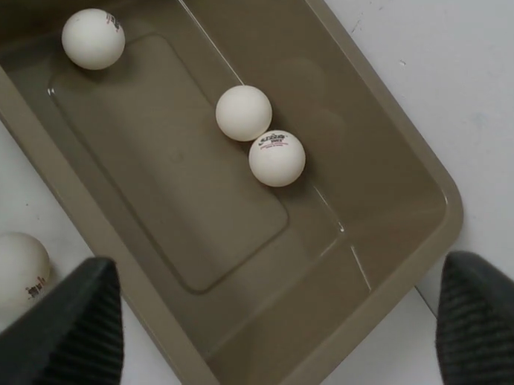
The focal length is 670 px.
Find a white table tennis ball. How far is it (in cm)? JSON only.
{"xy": [91, 38], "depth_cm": 43.5}
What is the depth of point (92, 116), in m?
0.451
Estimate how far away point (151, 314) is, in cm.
32.3
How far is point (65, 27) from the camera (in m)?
0.441
